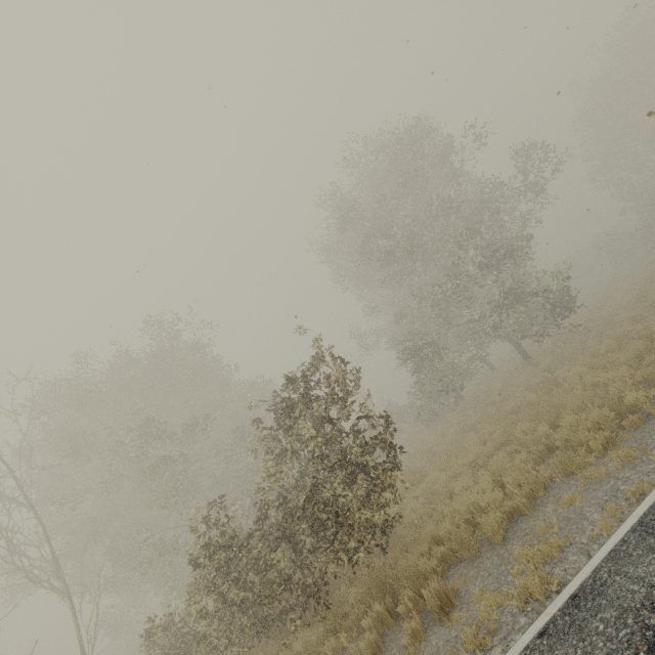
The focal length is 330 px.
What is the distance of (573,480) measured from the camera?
637cm

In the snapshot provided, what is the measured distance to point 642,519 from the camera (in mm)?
4238

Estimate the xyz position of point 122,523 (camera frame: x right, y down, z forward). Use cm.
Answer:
(-1080, 1031, 1723)

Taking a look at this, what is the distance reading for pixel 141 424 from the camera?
49.5 ft

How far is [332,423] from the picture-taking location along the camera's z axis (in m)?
7.18

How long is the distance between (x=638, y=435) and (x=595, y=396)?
3.27 metres

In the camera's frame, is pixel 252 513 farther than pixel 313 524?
Yes

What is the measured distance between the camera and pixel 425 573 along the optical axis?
6.20m

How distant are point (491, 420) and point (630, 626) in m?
11.6

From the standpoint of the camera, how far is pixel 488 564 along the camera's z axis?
576 cm

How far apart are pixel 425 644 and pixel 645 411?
20.8 feet

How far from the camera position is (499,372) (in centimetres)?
2419

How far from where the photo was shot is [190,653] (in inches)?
371

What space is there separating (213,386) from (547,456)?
17.5m

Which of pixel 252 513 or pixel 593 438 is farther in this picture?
pixel 252 513

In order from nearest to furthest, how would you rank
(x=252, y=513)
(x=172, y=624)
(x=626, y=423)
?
(x=626, y=423) → (x=172, y=624) → (x=252, y=513)

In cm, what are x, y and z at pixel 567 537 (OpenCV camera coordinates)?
(365, 320, 498)

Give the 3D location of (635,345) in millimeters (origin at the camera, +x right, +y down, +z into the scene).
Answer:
(9391, 547, 10000)

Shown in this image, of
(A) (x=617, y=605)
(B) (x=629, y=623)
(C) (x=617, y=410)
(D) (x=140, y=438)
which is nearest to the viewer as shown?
(B) (x=629, y=623)

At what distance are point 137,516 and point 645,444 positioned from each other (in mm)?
22927

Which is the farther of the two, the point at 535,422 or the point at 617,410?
the point at 535,422

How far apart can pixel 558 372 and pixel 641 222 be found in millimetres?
29020
